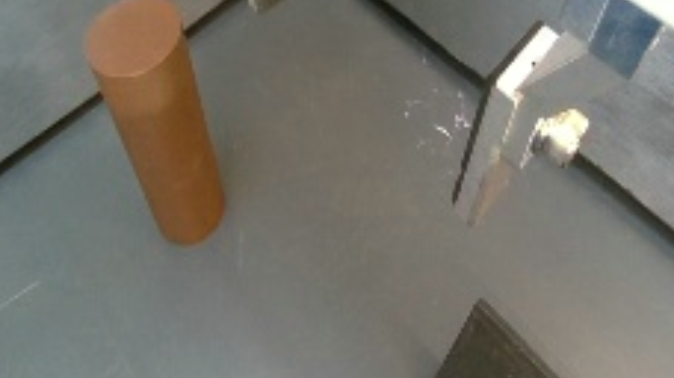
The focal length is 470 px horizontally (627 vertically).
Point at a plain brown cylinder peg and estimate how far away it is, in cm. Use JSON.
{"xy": [137, 51], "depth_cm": 19.2}
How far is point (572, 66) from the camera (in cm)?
9.4
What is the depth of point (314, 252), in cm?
26.3
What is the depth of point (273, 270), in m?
0.257
